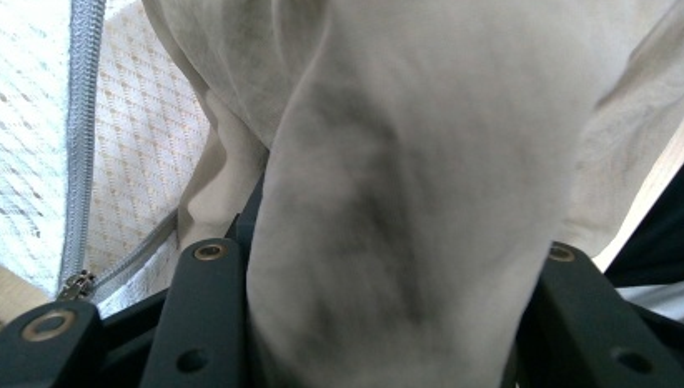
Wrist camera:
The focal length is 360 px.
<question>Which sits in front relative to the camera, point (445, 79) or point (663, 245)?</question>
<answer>Out of point (445, 79) and point (663, 245), closest to the camera is point (445, 79).</answer>
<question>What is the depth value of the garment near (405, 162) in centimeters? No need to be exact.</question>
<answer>By my estimate, the garment near (405, 162) is 6 cm from the camera.</answer>
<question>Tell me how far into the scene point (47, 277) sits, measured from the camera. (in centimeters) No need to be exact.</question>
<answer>The range from the camera to point (47, 277) is 12 cm.</answer>
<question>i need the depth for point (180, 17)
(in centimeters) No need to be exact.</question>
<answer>The range from the camera to point (180, 17) is 9 cm.</answer>
